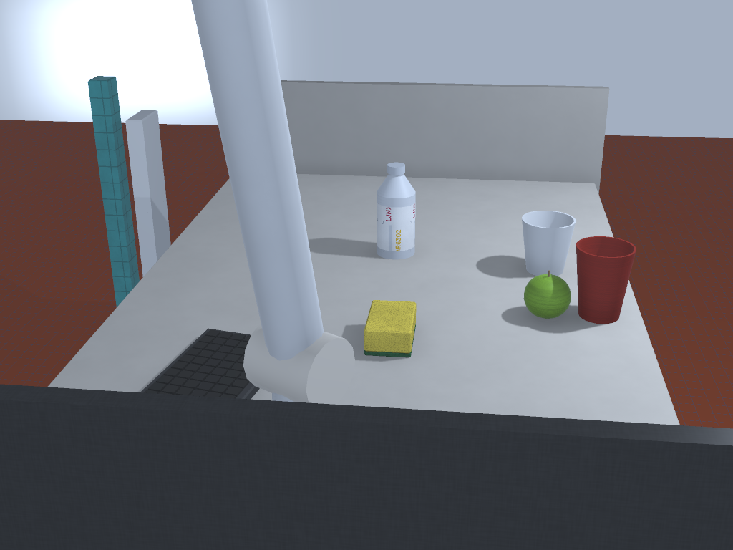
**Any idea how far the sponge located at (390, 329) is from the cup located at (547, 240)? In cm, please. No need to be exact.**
36 cm

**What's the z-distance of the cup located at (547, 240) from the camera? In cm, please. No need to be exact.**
143 cm

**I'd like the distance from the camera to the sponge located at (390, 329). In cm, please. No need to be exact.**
121 cm

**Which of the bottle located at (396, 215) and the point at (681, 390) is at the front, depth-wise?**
the bottle located at (396, 215)

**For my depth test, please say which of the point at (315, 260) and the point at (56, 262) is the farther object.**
the point at (56, 262)

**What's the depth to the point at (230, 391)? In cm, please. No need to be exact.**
111 cm

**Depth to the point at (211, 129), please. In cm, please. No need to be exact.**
591 cm

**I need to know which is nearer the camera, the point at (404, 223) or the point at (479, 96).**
the point at (404, 223)

